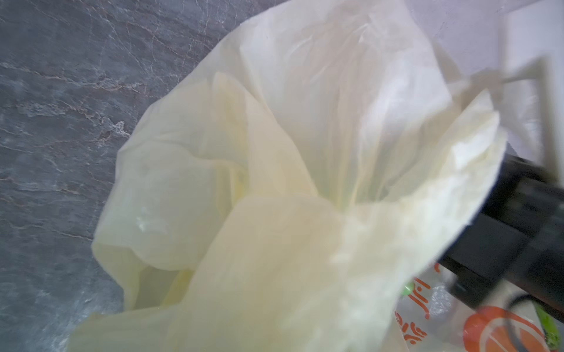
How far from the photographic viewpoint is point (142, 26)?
0.16 metres

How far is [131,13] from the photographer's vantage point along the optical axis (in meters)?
0.16

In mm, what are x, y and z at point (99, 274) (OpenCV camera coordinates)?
(-111, 60, 120)

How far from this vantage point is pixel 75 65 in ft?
0.45

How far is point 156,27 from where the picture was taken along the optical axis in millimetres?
165

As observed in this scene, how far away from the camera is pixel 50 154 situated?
0.397 ft

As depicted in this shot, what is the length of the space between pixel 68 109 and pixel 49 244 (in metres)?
0.08

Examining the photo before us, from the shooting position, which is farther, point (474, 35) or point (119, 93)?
point (474, 35)

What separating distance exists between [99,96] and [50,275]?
4.23 inches

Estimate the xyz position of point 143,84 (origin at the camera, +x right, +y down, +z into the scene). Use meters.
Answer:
(-0.107, -0.061, 0.152)

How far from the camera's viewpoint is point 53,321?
0.357 feet

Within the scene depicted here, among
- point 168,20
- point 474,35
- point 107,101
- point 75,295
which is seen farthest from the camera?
point 474,35

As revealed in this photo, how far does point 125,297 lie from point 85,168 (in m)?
0.08

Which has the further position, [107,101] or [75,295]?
[107,101]

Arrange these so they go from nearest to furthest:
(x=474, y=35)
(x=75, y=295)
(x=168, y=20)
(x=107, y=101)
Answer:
(x=75, y=295), (x=107, y=101), (x=168, y=20), (x=474, y=35)

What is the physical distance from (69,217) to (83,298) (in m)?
0.04

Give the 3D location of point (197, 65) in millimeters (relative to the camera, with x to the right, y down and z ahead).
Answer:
(-74, -86, 174)

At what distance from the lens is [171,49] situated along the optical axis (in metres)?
0.17

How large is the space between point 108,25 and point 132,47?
2.0 cm

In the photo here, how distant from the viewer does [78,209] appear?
0.12 meters

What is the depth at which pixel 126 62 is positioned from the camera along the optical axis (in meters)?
0.15

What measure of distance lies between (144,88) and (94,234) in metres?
0.10

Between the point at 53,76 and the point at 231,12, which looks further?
the point at 231,12
